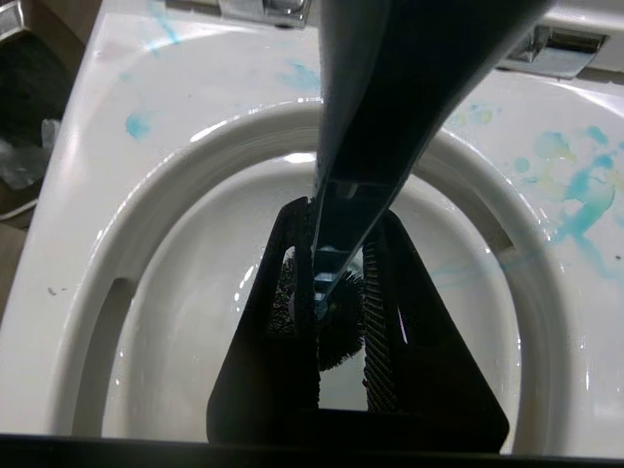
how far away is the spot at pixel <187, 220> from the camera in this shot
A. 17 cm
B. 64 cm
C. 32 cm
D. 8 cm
C

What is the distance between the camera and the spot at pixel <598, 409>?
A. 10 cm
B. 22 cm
B

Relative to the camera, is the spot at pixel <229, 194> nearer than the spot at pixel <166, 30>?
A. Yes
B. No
B

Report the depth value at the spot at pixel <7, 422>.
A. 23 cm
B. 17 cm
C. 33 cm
A

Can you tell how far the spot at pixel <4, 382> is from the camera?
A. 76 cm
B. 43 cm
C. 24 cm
C

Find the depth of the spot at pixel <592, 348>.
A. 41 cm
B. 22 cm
B

